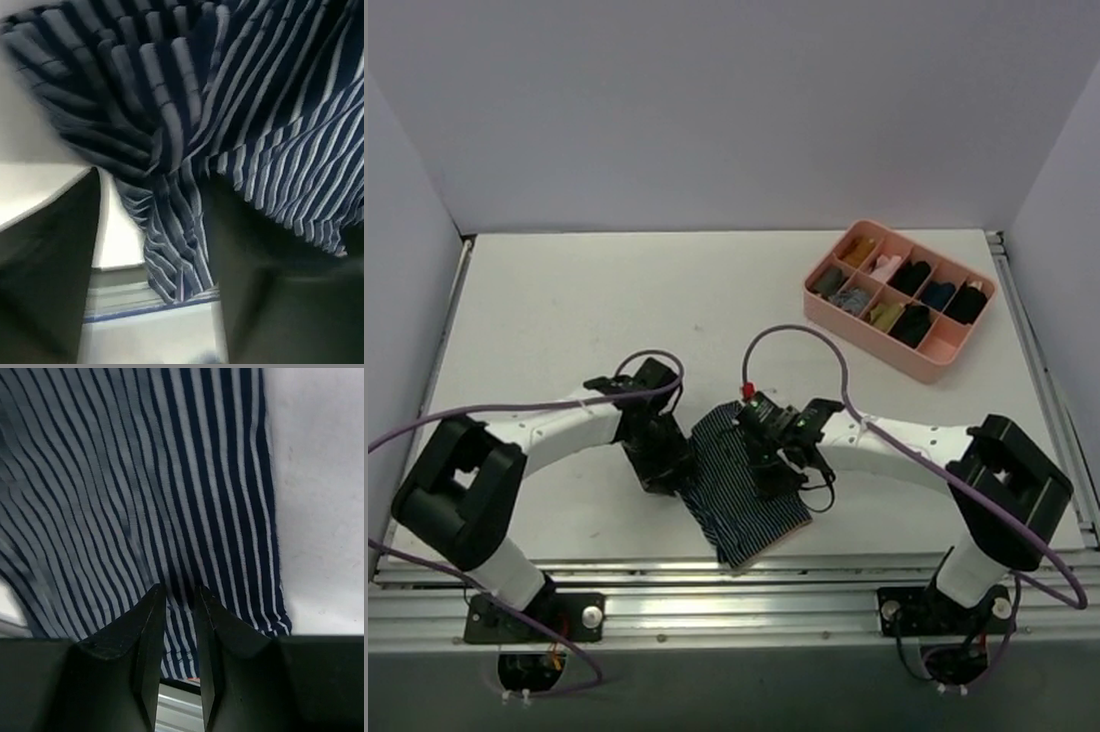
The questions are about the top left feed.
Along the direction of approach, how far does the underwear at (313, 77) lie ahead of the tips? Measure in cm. 1.0 cm
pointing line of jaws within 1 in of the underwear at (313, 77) No
